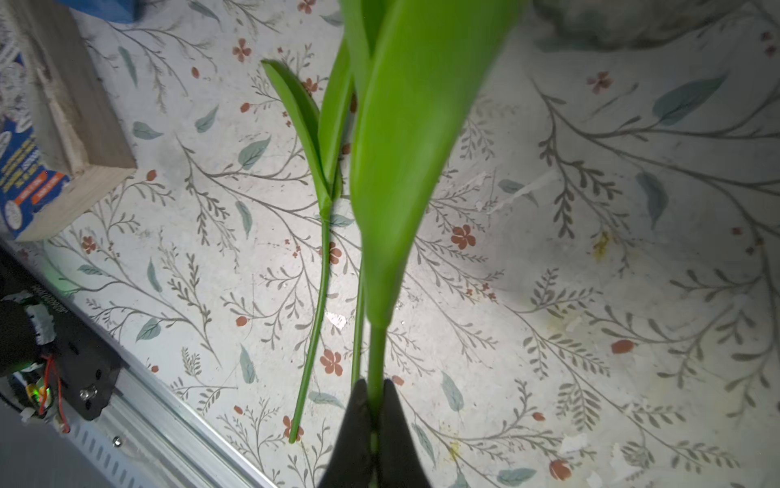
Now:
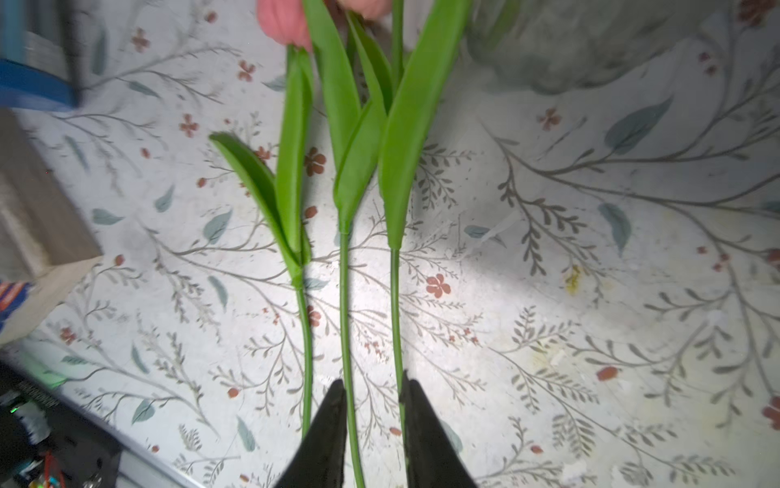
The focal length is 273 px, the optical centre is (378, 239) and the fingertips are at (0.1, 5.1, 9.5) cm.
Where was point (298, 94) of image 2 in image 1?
[359, 16]
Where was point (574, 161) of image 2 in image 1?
[619, 126]
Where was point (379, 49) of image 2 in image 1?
out of view
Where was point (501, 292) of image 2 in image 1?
[526, 251]
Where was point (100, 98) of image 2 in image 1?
[160, 14]
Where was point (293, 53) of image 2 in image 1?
out of view
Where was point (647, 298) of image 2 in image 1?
[674, 274]
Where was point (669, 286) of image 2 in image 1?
[698, 265]
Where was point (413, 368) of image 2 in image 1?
[426, 317]
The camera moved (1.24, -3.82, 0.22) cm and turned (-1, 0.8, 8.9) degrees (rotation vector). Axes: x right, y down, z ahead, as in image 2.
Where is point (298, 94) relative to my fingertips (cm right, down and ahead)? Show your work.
Match in image 1: (359, 16)
Lens distortion: small
Without the rotation = (359, 16) rotated by (1, -0.8, -8.9) degrees = (320, 14)
Parallax in y = 14 - 94 = -80 px
Pixels from centre = 14 - 239 = -225 px
Depth = (focal length × move down - pixels from centre × move ahead) / parallax = (273 × (-3.82) - (-225) × 0.22) / (-80) = (-1042.86 - (-49.5)) / (-80) = -993.36 / (-80) = 12.4 cm
Right of the camera ≈ -3.6 cm
Down from the camera ≈ -6.1 cm
From the fingertips = (right, down, depth) - fingertips = (-3.6, -6.1, 12.4) - (0.1, 5.1, 9.5) = (-3.7, -11.2, 2.9) cm
Is that point where the fingertips would close? no
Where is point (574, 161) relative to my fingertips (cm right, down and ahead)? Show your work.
Match in image 1: (619, 126)
Lens distortion: small
Without the rotation = (619, 126) rotated by (1, -0.8, -8.9) degrees = (594, 86)
Parallax in y = 86 - 161 = -75 px
Pixels from centre = 86 - 239 = -153 px
Depth = (focal length × move down - pixels from centre × move ahead) / parallax = (273 × (-3.82) - (-153) × 0.22) / (-75) = (-1042.86 - (-33.66)) / (-75) = -1009.2 / (-75) = 13.5 cm
Right of the camera ≈ 9.7 cm
Down from the camera ≈ -3.6 cm
From the fingertips = (right, down, depth) - fingertips = (9.7, -3.6, 13.5) - (0.1, 5.1, 9.5) = (9.6, -8.7, 4.0) cm
Is that point where the fingertips would close? no
